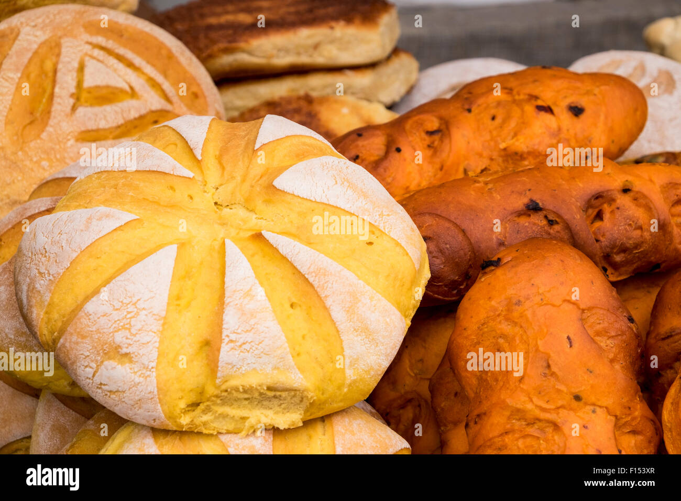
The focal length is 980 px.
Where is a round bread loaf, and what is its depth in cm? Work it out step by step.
Pixel: (222, 279)
Opposite edges: (18, 285), (426, 269)
Span in the image = √((426 - 18)² + (285 - 269)²) = 408 px
Real span ≈ 23.7 cm
Distance from the camera = focal length × real span / span in the image = 980 × 23.7 / 408 = 56.9 cm
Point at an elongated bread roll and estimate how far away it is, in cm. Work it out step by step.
Pixel: (549, 357)
Opposite edges: (496, 255), (599, 453)
Span in the image = √((599 - 496)² + (453 - 255)²) = 223 px
Real span ≈ 13.4 cm
Distance from the camera = focal length × real span / span in the image = 980 × 13.4 / 223 = 58.9 cm
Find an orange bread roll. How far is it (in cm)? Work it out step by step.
Pixel: (499, 127)
Opposite edges: (347, 156), (644, 97)
Span in the image = √((644 - 347)² + (156 - 97)²) = 303 px
Real span ≈ 22.9 cm
Distance from the camera = focal length × real span / span in the image = 980 × 22.9 / 303 = 74.1 cm
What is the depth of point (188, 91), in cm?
82.2
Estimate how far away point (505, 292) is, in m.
0.604
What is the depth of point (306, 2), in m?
0.996
